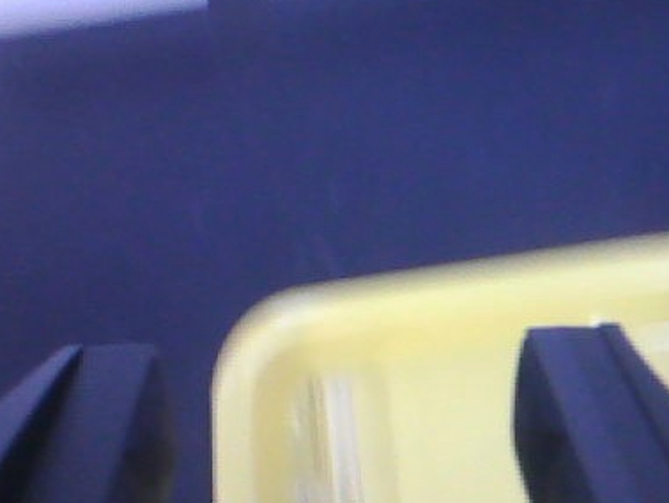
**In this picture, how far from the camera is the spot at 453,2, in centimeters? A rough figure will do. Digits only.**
43

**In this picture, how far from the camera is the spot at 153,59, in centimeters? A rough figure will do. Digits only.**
44

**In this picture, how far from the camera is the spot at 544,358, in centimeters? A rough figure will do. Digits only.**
10

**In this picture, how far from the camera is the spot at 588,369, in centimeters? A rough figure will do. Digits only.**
10

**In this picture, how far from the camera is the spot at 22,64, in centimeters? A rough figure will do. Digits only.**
45

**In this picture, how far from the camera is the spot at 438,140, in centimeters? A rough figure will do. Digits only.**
39

